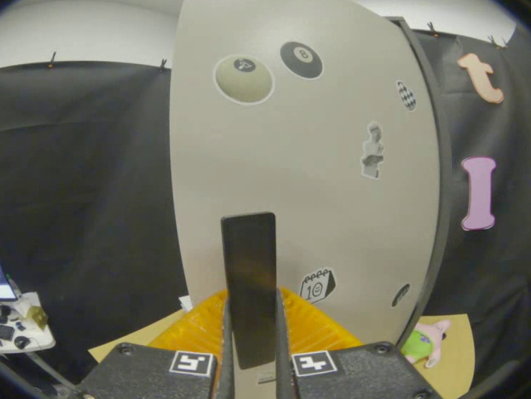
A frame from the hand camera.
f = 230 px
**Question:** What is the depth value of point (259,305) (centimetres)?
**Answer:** 12.7 centimetres

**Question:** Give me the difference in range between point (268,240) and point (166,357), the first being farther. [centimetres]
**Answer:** 6.8 centimetres

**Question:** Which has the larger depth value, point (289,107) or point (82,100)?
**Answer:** Point (82,100)

